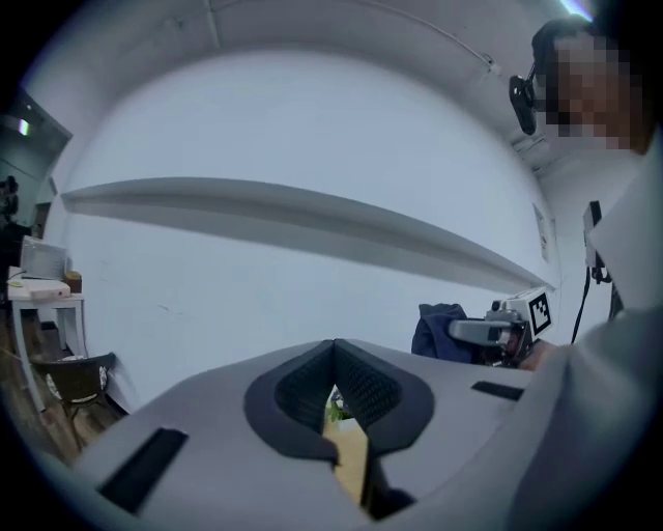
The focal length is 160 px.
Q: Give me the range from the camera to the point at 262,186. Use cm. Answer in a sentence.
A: That's 43 cm.
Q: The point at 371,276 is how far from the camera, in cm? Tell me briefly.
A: Around 60 cm.
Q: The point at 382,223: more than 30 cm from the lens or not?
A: Yep.
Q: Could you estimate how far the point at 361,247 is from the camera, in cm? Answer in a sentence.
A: It's about 61 cm away.
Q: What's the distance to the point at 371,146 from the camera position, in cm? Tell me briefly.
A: Around 48 cm.
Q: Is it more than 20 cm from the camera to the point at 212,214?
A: Yep.
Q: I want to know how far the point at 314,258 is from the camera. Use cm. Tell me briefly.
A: Close to 58 cm.
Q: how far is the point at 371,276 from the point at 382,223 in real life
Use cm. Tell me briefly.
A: Around 21 cm.
